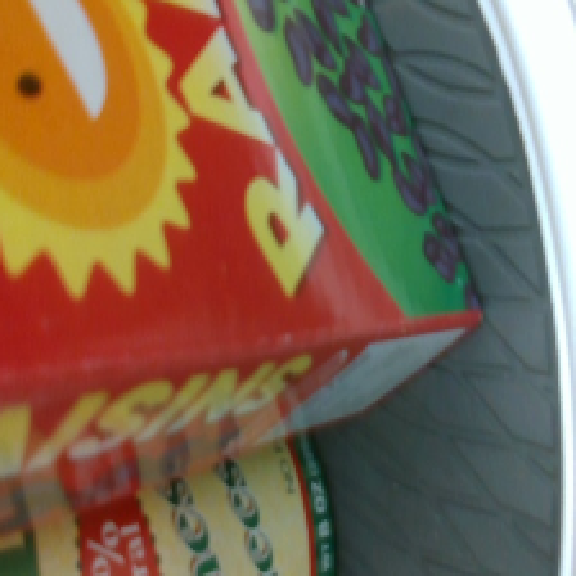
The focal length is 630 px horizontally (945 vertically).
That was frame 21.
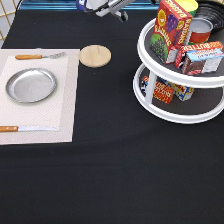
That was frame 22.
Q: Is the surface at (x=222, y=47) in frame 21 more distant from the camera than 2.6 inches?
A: Yes.
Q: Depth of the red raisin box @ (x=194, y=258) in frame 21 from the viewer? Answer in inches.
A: ~3.0 inches.
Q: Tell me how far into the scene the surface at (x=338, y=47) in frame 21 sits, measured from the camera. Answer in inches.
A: ~4.9 inches.
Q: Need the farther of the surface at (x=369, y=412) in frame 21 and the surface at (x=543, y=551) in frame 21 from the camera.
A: The surface at (x=369, y=412) in frame 21.
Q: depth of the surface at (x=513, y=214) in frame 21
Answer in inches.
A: ~5.1 inches.
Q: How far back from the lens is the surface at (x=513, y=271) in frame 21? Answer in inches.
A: ~5.2 inches.
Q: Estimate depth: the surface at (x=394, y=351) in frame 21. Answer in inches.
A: ~4.5 inches.
